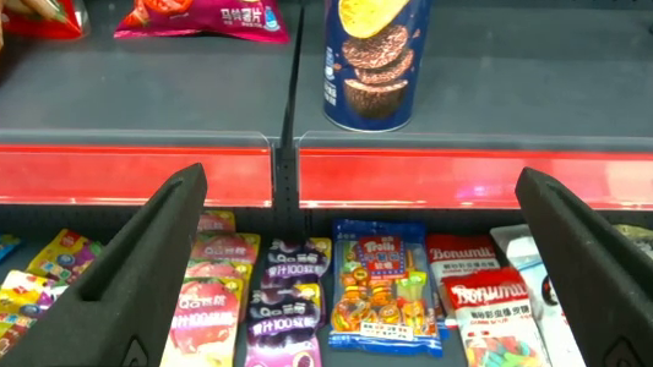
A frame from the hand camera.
Give me the range from the camera to pixel [551, 34]. A rough figure will do.
=> The range from the camera to pixel [551, 34] is 17 in.
Could you work out the distance between pixel [424, 263] and pixel [551, 34]? A rough figure will do.
=> The straight-line distance between pixel [424, 263] and pixel [551, 34] is 15 in.
In terms of distance to the camera, which is greater: pixel [287, 133] or pixel [273, 279]?
=> As for pixel [287, 133] and pixel [273, 279], the farther away is pixel [273, 279].
Measure how far pixel [273, 279] and pixel [287, 133] are from each other. A rough figure will do.
=> Pixel [287, 133] lies at a distance from pixel [273, 279] of about 17 in.
From the camera, how far is pixel [179, 244]? A rough figure will do.
=> The estimated depth of pixel [179, 244] from the camera is 4 in.
What's the distance between pixel [646, 151] and pixel [179, 244]? A rough figure will do.
=> The real-world distance between pixel [646, 151] and pixel [179, 244] is approximately 12 in.
